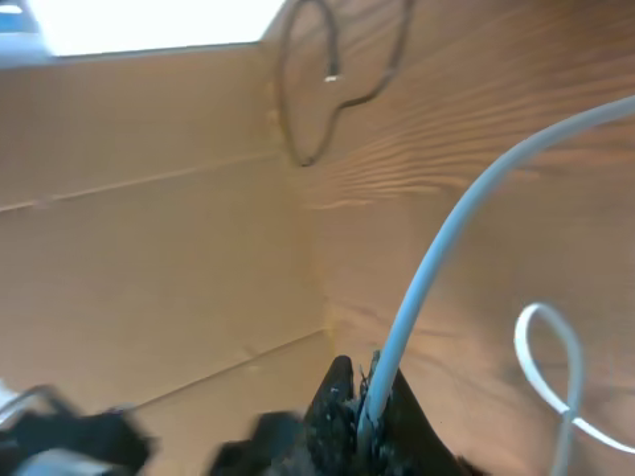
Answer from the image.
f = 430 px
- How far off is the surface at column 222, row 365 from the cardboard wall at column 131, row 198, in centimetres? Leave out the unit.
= 35.3
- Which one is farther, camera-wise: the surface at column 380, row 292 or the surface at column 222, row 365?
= surface at column 222, row 365
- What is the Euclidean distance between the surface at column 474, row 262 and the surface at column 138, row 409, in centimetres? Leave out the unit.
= 65.3
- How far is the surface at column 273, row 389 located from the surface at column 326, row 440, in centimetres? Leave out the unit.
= 87.1
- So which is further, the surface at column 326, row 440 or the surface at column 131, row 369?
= surface at column 131, row 369
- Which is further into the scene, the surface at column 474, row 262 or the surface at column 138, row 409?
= surface at column 138, row 409
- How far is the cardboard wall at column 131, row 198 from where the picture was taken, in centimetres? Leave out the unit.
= 78.6
